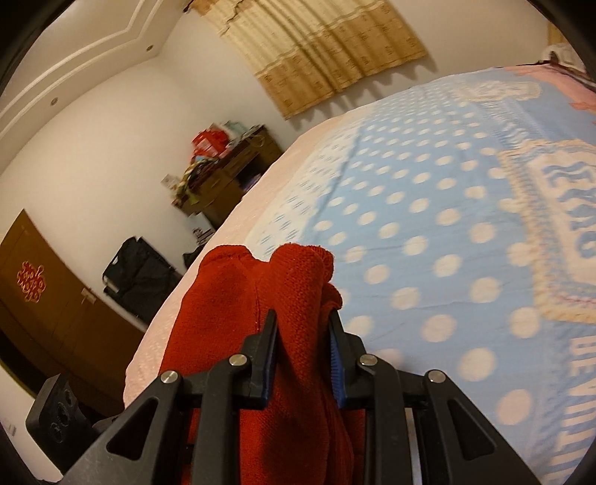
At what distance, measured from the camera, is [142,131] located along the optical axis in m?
1.72

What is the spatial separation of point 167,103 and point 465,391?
3107 millimetres

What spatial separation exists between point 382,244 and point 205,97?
116.91 inches

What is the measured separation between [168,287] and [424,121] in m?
2.04

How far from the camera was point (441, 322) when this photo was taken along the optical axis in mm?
177

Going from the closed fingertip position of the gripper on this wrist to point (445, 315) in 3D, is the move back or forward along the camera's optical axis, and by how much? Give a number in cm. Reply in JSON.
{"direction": "forward", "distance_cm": 4.9}

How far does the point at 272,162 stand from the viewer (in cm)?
227.4

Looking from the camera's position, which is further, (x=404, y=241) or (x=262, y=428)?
(x=404, y=241)

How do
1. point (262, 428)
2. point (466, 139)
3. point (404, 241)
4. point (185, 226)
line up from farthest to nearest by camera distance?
point (185, 226) → point (466, 139) → point (404, 241) → point (262, 428)

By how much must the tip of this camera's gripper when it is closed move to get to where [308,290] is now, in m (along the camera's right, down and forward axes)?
(0.002, -0.021, -0.026)

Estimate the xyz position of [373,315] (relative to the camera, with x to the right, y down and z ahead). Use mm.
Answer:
(79, 64, 233)

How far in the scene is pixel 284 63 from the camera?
151.8 cm

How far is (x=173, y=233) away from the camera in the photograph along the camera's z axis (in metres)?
2.00

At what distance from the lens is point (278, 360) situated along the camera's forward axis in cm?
9.0

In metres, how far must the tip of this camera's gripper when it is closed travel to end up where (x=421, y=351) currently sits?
0.12

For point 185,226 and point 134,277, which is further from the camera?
point 185,226

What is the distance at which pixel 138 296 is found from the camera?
1.56 meters

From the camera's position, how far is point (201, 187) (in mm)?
1690

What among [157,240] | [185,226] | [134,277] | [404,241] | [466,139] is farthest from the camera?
[185,226]

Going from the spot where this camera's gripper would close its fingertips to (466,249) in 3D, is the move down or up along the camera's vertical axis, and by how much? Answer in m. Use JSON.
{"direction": "up", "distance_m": 0.045}

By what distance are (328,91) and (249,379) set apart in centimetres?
217.2

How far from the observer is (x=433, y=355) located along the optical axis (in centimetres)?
16.1

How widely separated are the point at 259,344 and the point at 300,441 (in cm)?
4.8

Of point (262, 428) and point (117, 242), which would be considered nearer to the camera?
point (262, 428)

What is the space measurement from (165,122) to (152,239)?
1.35 metres

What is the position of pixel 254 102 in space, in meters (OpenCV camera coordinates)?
(-0.499, -1.658, 2.023)

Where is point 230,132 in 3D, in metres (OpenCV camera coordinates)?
(-0.797, -1.402, 2.225)
